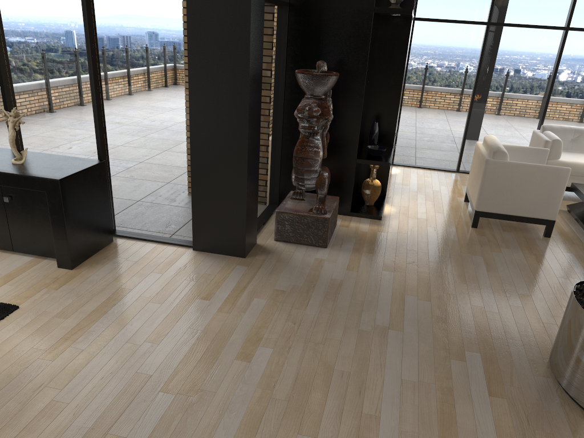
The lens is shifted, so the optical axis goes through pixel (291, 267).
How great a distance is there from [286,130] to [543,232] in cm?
299

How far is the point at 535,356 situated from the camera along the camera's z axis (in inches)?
130

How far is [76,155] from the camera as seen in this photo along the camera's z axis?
4.46 meters

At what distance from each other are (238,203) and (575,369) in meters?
2.69

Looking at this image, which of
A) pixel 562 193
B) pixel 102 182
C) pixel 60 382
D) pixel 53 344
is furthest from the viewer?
pixel 562 193

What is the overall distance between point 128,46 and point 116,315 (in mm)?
2131

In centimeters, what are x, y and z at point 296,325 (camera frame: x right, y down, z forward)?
(3, 40, 347)

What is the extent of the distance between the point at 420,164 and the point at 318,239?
12.3ft

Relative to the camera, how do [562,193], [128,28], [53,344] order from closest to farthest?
[53,344] < [128,28] < [562,193]

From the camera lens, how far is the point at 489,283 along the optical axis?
13.9 ft

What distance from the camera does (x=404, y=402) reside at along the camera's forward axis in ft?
9.25

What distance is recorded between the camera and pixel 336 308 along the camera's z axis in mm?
3717

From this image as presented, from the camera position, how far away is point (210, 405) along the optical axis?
2.70 m

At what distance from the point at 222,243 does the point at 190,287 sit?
663mm

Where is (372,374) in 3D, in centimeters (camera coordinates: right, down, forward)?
(49, 65, 303)

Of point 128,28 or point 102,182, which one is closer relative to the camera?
point 128,28

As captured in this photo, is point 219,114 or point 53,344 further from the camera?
point 219,114

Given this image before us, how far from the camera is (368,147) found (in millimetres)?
5523

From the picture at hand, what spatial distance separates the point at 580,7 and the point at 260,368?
6.54 meters

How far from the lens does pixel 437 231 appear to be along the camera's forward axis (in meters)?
5.29

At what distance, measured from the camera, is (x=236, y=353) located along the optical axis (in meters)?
3.13

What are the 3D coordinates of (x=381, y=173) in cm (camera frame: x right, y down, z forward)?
(107, -112, 605)
